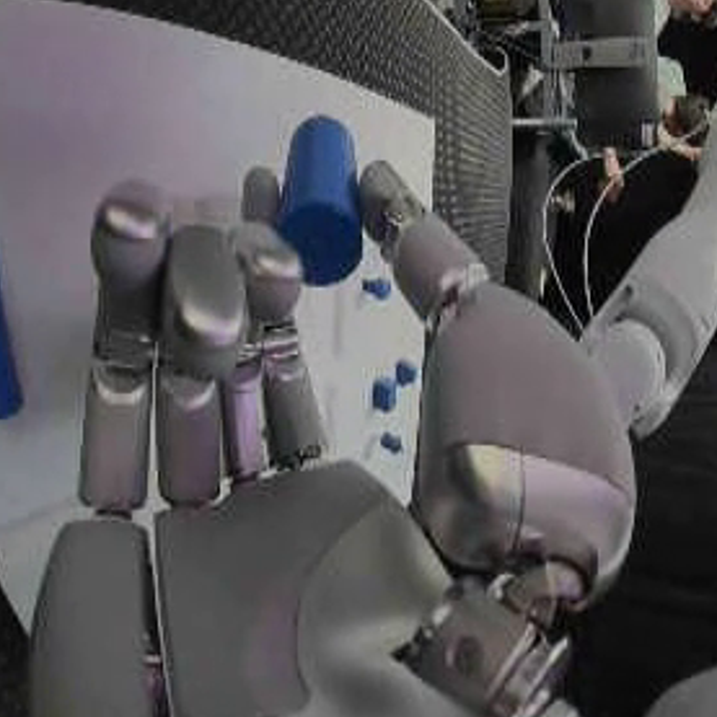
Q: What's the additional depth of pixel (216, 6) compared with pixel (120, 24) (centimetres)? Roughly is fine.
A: About 3 cm.
